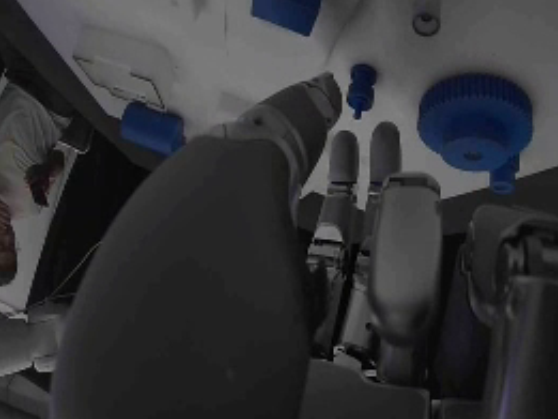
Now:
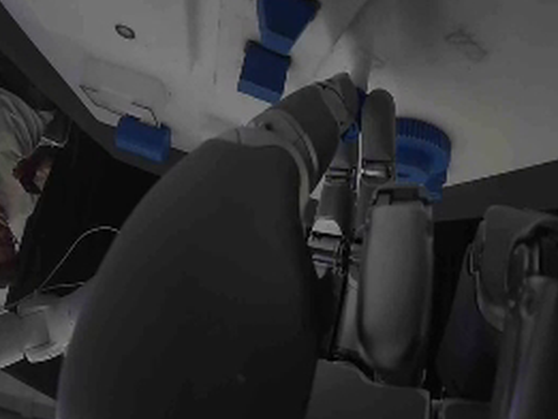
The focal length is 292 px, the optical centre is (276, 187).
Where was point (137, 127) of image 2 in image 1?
[144, 114]
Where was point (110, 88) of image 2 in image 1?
[105, 58]
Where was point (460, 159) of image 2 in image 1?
[542, 131]
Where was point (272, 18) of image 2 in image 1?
out of view
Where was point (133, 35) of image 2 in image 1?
out of view
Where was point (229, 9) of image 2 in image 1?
out of view
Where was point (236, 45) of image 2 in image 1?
out of view
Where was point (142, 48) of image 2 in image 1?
out of view
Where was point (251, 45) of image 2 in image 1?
out of view
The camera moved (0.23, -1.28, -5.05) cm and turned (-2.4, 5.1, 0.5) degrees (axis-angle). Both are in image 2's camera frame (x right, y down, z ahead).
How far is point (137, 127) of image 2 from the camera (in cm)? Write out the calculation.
In image 1: (144, 114)
Lens distortion: too large to triangulate
Estimated depth ≈ 30.4 cm
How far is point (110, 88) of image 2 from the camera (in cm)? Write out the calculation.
In image 1: (105, 58)
Lens distortion: too large to triangulate
Estimated depth ≈ 20.6 cm
